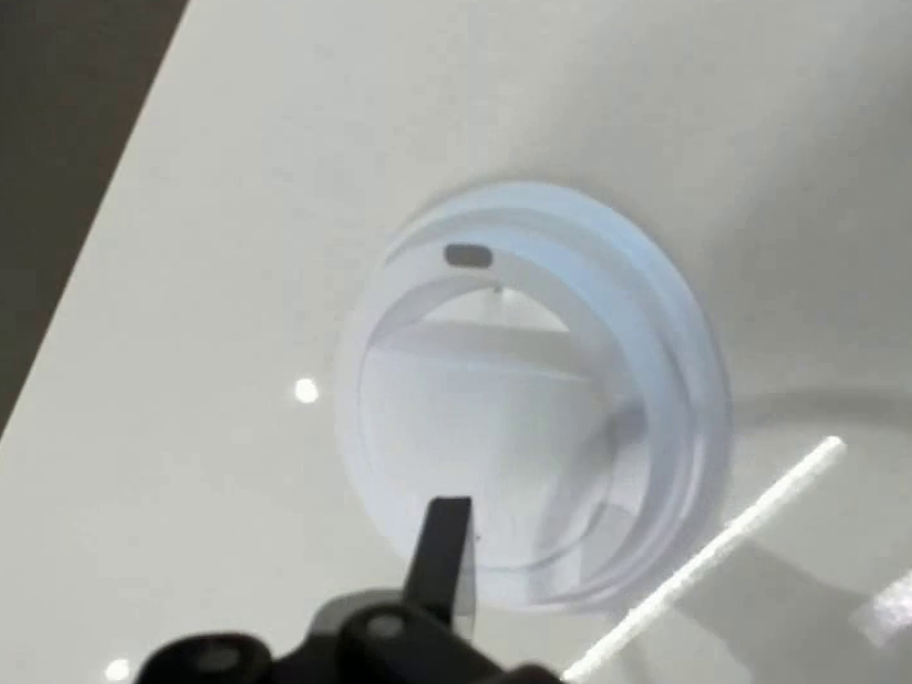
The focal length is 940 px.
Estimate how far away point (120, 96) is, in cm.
146.0
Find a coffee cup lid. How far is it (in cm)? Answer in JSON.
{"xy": [529, 410], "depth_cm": 19.5}
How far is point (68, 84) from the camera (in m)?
1.503
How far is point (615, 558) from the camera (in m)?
0.194
